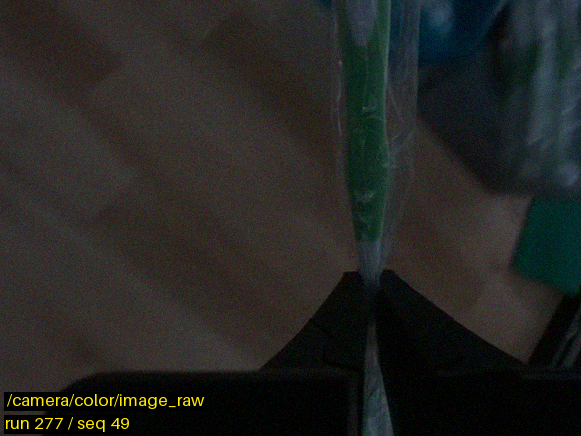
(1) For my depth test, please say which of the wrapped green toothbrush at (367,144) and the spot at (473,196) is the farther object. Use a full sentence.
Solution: Of the pair the wrapped green toothbrush at (367,144) and the spot at (473,196), the one farther out is the spot at (473,196).
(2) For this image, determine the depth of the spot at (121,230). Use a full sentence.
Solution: Seen from the camera, the spot at (121,230) lies at a depth of 237 millimeters.
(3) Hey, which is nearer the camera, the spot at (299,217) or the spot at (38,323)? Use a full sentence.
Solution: Looking at the spot at (299,217) and the spot at (38,323), the camera sits closer to the spot at (38,323).
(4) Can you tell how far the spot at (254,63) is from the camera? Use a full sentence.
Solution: The spot at (254,63) is at a depth of 264 millimeters.
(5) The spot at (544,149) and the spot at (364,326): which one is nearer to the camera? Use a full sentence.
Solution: Of the spot at (544,149) and the spot at (364,326), the shallower in depth is the spot at (364,326).
